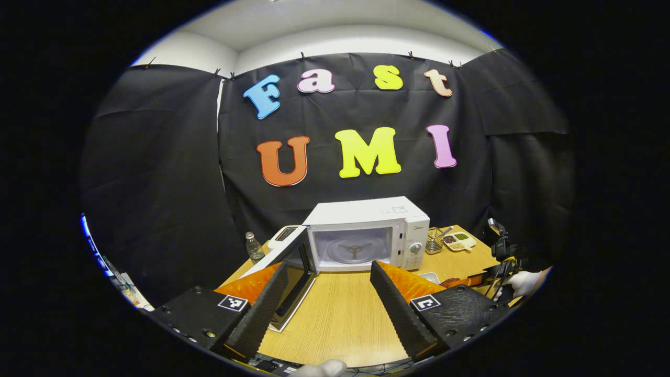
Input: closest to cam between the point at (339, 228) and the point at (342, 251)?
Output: the point at (339, 228)
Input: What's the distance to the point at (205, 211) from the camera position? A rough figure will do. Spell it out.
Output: seven hundred thirteen millimetres
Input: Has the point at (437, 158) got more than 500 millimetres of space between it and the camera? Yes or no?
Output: yes
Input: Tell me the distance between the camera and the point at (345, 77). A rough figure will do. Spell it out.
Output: seven hundred ninety-six millimetres
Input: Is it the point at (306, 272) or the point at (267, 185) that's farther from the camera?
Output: the point at (267, 185)
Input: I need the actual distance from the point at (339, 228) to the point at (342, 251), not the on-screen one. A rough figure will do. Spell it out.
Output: two hundred nineteen millimetres
